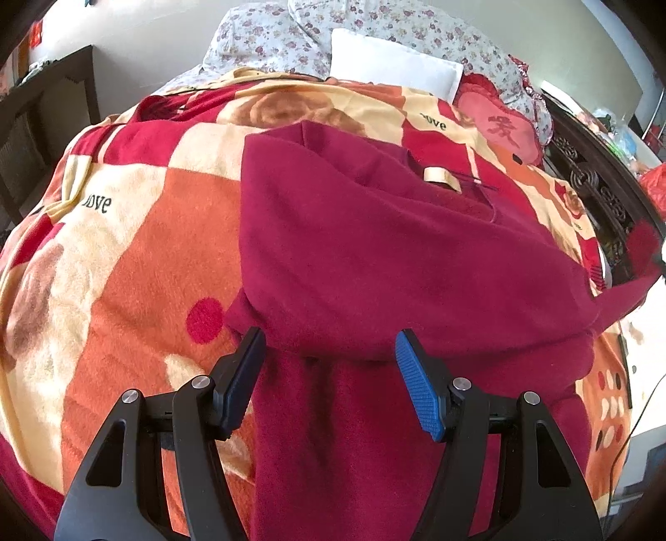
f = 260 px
> Camera distance of the dark red sweater at (375, 259)? (in mm)
175
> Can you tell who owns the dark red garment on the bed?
No, I can't tell from the photo.
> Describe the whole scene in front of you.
A dark red garment is spread out on a bed covered with a patterned blanket in orange, red and cream. Pillows and a red cushion lie at the far end, and dark furniture stands on both sides. Two black gripper jaws reach in from the bottom of the view.
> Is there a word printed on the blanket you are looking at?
Yes, the word "love" is printed on it.
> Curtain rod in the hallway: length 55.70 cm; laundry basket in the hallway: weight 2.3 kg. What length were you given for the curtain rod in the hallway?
The curtain rod's length was given as 55.70 cm.
